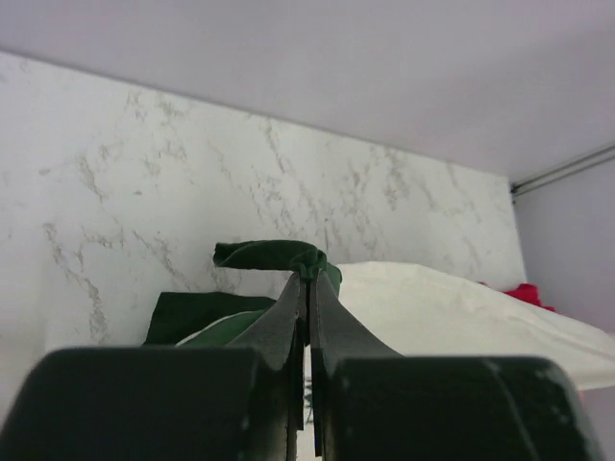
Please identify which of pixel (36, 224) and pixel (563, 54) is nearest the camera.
pixel (36, 224)

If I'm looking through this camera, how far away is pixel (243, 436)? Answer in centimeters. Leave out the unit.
3.5

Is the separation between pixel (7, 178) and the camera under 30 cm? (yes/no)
no

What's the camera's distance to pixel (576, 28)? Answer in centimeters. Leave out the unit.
48.1

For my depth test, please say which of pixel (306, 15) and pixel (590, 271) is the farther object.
pixel (590, 271)

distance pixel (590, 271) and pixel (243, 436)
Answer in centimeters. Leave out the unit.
97.0

